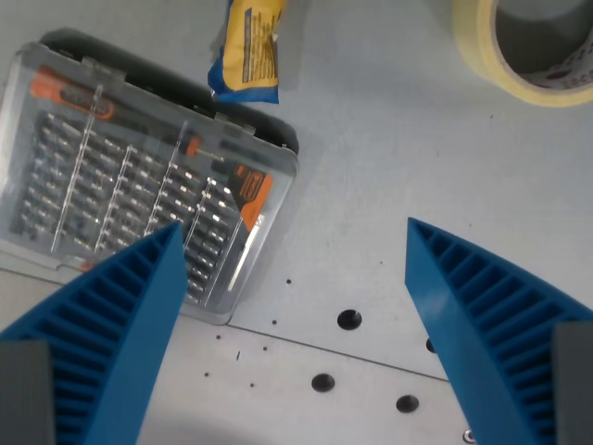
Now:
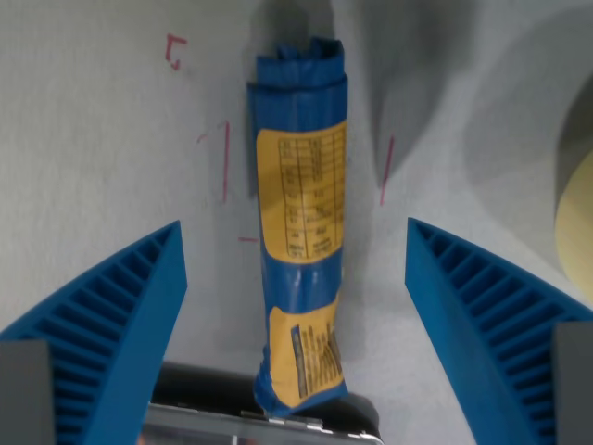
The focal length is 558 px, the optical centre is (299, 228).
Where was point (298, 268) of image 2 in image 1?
out of view
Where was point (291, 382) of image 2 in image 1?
[238, 66]
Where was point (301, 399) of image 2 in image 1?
[243, 84]
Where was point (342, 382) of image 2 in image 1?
[275, 87]
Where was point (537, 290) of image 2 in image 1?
on the gripper
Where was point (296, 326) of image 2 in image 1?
[250, 9]
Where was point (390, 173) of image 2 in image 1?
out of view
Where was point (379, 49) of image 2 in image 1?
out of view
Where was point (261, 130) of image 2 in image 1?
out of view
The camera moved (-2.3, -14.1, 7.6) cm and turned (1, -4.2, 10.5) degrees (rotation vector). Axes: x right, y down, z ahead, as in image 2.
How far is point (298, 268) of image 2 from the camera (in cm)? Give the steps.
Same point in image 1: out of view, so can't triangulate
Estimated depth ≈ 20.6 cm
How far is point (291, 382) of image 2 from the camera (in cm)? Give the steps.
Same point in image 1: (238, 66)
Lens distortion: small
With the camera's turn undone = (238, 66) rotated by (-1, 4.2, -10.5) degrees = (252, 87)
Shift in y = 87 − 382 = -295 px
Pixels from centre = 87 − 228 = -141 px
Depth = (focal length × move down − pixels from centre × move ahead) ÷ shift = (558 × (-14.1) − (-141) × 7.6) ÷ (-295) = (-7867.8 − (-1071.6)) ÷ (-295) = -6796.2 ÷ (-295) = 23.0 cm
